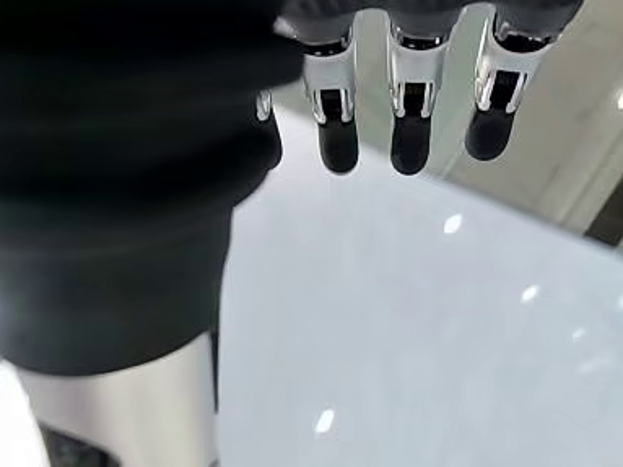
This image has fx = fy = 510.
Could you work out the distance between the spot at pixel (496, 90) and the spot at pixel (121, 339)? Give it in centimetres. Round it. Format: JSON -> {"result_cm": 15}
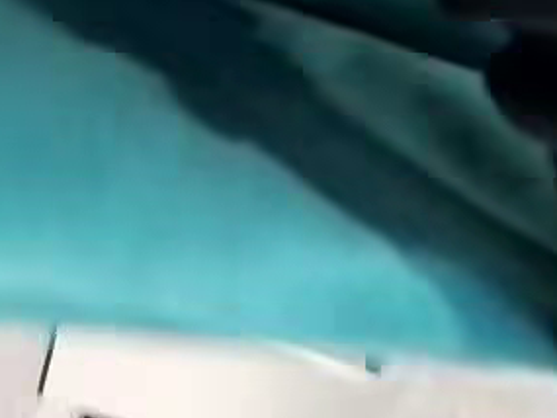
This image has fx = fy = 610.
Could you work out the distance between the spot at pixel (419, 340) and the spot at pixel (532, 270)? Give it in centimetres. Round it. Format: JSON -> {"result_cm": 2}
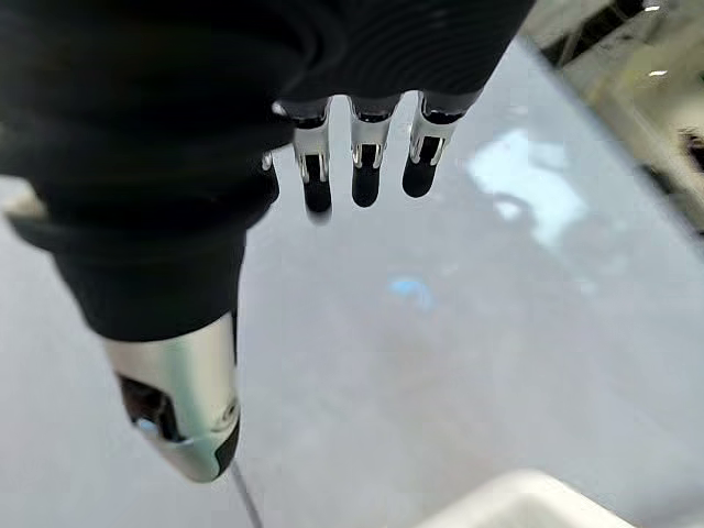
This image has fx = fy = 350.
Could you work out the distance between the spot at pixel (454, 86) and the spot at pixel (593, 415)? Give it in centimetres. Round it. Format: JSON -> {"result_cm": 44}
